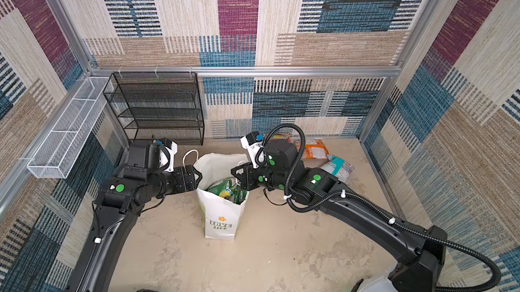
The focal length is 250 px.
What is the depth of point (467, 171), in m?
0.709
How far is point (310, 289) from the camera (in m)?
0.804
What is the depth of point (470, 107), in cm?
69.5
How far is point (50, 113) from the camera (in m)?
0.760
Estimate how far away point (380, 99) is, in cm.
108.1
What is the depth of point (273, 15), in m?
0.832
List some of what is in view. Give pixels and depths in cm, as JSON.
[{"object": "black wire mesh shelf", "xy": [156, 108], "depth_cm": 112.9}, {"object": "white wire mesh basket", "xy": [56, 157], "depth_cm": 71.1}]
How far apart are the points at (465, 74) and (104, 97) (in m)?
1.145
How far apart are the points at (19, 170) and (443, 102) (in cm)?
124.0
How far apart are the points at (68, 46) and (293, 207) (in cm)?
92.8
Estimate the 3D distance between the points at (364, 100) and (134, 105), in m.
1.047
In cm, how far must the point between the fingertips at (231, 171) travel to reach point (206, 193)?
10.3
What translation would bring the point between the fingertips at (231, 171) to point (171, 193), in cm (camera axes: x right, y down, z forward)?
-15.2, 5.4, -9.6
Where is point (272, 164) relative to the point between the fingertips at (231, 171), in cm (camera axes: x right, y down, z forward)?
9.6, -2.0, -16.5
